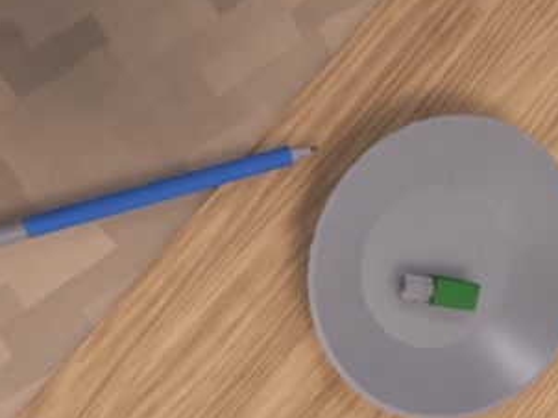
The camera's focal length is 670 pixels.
Need depth of pixel x=76, y=21 from the camera. Measure in millimetres. A rough figure will do. Answer: 296mm
What depth would a depth sensor at the camera report for the pen at x=146, y=195, in millimetres? A rough figure will do. Answer: 293mm
What's the camera depth reading for the plug at x=438, y=291, in millimetres? A rough figure will do. Answer: 317mm
please estimate depth for the plate at x=455, y=228
Measure in millimetres. A rough figure will do. Answer: 331mm
What's the z-distance of pixel x=233, y=204 from the camera, in millimetres? A rough figure will do. Answer: 310mm
What distance separates pixel x=143, y=26 from the camera, in millimetres? A rough figure will do. Answer: 302mm
Give the depth of pixel x=370, y=43 relative to the camera. Measure in millimetres. A rough figure will do. Answer: 321mm
